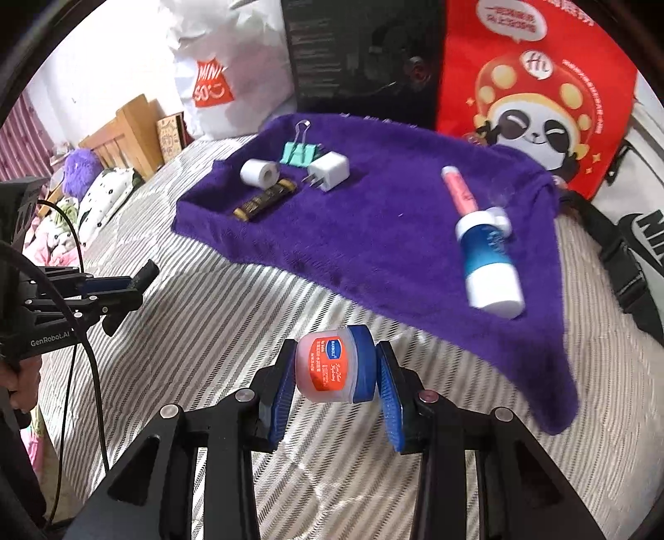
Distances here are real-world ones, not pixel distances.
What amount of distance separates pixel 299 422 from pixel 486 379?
120 millimetres

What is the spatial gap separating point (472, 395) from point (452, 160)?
9.18 inches

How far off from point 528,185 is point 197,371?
0.34m

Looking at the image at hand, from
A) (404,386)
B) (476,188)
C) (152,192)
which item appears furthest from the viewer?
(152,192)

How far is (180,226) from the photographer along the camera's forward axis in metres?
0.22

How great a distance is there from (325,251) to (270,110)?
31.7 centimetres

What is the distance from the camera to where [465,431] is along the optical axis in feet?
0.21

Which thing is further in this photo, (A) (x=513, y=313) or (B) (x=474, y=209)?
(B) (x=474, y=209)

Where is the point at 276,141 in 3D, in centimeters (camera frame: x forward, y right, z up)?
(28.0, -7.7, 17.7)

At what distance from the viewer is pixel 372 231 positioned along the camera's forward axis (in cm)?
20.4

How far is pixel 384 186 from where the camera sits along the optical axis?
0.23m

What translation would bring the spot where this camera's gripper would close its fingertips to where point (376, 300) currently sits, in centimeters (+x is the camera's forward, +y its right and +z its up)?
(2.6, 2.3, 2.5)

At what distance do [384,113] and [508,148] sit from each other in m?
0.17

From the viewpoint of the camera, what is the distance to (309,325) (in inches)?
6.69

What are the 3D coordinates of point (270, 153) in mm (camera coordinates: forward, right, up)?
(277, -82, 157)

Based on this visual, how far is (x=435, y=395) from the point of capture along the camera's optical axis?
0.256 feet

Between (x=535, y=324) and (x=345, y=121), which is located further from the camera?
(x=345, y=121)

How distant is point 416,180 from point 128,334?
32.0 cm

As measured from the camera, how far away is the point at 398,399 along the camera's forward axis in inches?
3.07

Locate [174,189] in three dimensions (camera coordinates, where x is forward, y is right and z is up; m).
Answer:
(0.299, -0.236, 0.134)

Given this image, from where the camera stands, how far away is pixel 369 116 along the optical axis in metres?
0.29

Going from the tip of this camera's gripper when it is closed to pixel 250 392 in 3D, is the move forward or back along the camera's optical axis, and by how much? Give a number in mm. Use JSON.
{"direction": "back", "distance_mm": 54}

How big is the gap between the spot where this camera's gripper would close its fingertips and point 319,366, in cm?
2.7

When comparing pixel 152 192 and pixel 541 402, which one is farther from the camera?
pixel 152 192

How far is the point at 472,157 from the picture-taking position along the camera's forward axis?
0.733 ft

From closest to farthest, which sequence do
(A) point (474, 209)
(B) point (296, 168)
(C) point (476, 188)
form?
(A) point (474, 209), (C) point (476, 188), (B) point (296, 168)

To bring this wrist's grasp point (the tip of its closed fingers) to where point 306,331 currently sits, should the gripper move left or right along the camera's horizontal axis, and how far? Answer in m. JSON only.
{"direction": "left", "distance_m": 0.022}
